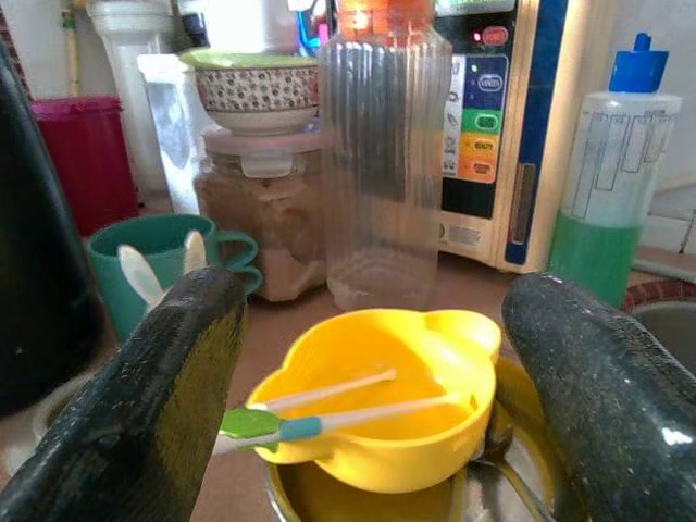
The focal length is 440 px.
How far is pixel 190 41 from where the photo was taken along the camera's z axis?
2.040 feet

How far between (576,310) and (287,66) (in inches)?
11.30

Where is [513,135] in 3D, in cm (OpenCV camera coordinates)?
(12.8, -9.8, 33.9)

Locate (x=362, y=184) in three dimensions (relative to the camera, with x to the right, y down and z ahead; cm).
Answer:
(0.9, -5.5, 31.6)

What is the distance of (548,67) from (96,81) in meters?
0.60

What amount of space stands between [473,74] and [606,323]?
316mm

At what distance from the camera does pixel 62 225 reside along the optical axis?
28.9 cm

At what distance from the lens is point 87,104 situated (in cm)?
47.2

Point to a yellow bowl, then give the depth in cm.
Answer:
[383, 393], 24.9 cm

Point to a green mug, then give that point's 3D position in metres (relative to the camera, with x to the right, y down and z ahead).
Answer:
(168, 264), at (-0.110, 0.003, 0.263)

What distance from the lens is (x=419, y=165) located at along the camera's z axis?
31.2 centimetres

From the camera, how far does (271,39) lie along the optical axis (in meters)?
0.49

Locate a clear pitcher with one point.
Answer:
(381,163)

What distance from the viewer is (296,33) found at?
1.646ft

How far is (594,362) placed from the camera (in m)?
0.07

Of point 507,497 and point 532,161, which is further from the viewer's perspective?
point 532,161

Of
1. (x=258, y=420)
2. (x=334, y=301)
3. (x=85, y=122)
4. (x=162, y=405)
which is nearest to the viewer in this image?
(x=162, y=405)

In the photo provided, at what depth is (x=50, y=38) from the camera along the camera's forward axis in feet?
1.92

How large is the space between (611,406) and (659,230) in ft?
1.63

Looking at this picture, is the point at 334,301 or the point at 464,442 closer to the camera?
the point at 464,442
